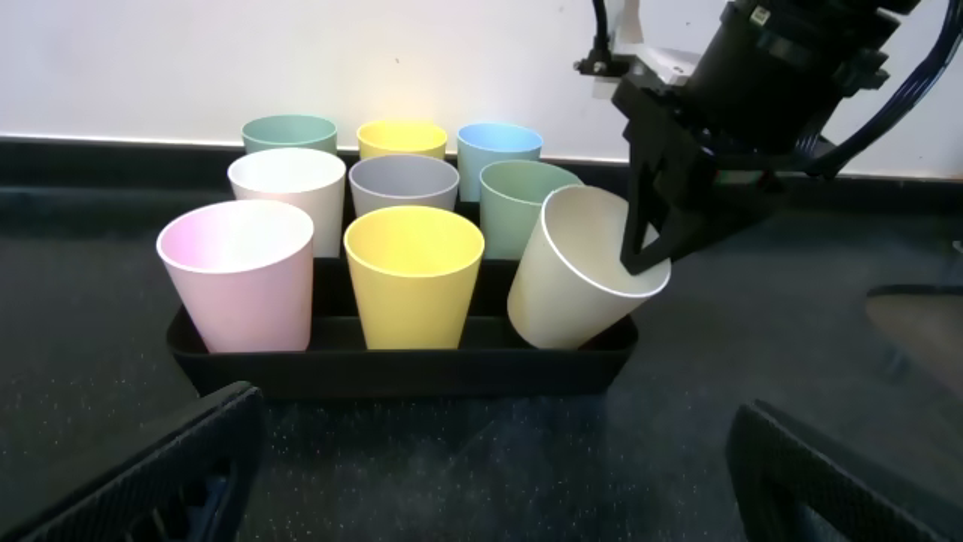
Prompt: distance the pink cup at (232, 247) and the yellow cup at (413, 246)
Response: 4.1in

Prompt: How about the yellow cup at (413, 246), does it exceed 6in across?
Response: no

Prompt: Estimate how far from the lens the pink cup at (232, 247) is.
Response: 11.1in

Prompt: Tell me the distance between the camera and the tray.
Response: 10.7in

